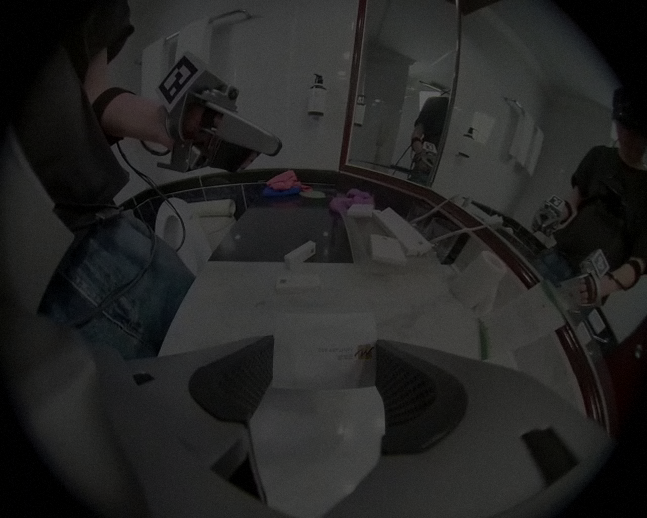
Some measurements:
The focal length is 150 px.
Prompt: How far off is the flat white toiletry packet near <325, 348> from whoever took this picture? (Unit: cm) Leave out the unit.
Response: 9.3

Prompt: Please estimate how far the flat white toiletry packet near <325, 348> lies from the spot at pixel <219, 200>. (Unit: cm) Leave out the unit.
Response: 85.9

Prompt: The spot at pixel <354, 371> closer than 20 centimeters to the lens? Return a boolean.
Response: True

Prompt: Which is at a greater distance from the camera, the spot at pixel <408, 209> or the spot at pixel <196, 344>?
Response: spot at pixel <408, 209>

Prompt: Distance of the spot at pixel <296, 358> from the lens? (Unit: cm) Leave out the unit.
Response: 8.9

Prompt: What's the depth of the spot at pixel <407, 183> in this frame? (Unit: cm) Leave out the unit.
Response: 46.6

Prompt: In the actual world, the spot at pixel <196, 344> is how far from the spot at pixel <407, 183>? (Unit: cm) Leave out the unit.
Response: 68.5

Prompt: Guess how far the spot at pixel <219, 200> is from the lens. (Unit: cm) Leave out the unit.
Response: 65.4

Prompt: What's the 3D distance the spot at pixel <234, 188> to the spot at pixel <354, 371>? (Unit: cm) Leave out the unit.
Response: 86.6

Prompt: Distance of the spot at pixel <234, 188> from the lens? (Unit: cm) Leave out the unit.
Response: 65.7

